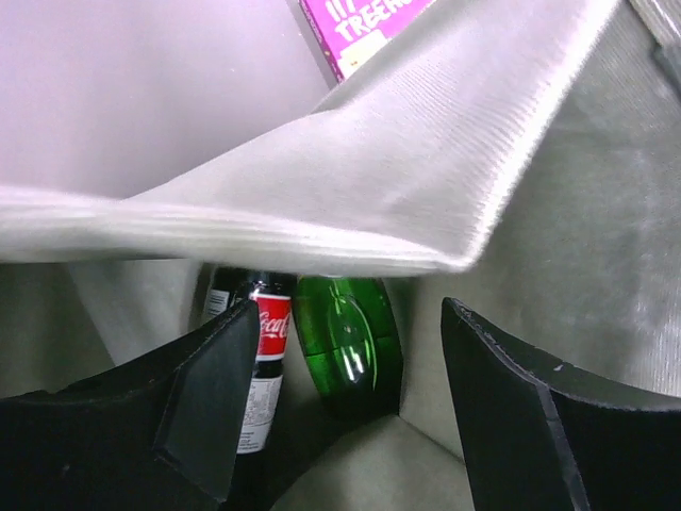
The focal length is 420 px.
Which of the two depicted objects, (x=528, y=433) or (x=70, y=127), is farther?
(x=70, y=127)

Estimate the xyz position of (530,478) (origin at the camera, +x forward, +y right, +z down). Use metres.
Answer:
(0.075, 0.034, 0.041)

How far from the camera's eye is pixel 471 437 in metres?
0.112

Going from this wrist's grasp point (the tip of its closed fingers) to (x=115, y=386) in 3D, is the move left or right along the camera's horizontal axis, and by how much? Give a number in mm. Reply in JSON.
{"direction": "left", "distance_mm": 42}

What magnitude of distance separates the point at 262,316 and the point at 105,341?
0.442 ft

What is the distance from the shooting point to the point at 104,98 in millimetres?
329

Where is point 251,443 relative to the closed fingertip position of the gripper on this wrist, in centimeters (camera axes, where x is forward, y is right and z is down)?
(13.5, -6.6, 11.0)

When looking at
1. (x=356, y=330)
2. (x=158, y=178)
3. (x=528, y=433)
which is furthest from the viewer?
(x=158, y=178)

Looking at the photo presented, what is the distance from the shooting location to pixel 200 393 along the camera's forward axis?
93mm

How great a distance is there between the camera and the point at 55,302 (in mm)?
317

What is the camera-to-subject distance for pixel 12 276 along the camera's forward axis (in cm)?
31.3

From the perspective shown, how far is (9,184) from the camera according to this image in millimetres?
317

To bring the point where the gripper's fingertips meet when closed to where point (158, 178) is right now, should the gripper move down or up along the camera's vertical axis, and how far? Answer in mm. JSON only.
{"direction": "up", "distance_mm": 82}

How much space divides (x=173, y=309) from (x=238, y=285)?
8.0 cm

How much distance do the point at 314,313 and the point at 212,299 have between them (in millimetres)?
71

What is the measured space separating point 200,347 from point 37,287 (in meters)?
0.297

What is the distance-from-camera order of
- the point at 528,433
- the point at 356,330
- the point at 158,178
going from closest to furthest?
the point at 528,433
the point at 356,330
the point at 158,178

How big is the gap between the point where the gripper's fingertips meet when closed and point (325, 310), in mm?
144

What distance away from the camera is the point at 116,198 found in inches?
12.88

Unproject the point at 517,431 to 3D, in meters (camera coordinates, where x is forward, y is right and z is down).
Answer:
(0.081, 0.034, 0.034)

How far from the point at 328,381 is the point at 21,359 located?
0.770 feet

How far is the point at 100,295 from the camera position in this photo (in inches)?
12.46

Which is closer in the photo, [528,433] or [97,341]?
[528,433]

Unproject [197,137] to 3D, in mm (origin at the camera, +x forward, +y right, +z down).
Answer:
(337, -121, -96)

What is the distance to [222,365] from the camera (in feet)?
0.359

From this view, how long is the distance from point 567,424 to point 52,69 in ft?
1.346
